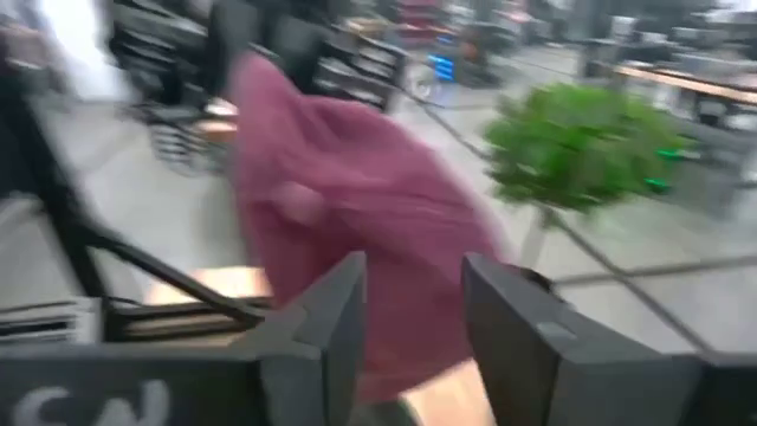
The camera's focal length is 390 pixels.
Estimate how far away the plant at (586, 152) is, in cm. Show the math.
True size ≈ 14.3 cm
Edges: (578, 211), (596, 87)
Size in the image = √((596 − 578)² + (211 − 87)²) = 125 px
Depth = focal length × true size ÷ size in the image = 390 × 14.3 ÷ 125 = 44.6 cm
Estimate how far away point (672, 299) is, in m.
1.949
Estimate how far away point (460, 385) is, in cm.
58.3
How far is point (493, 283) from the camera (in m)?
0.083
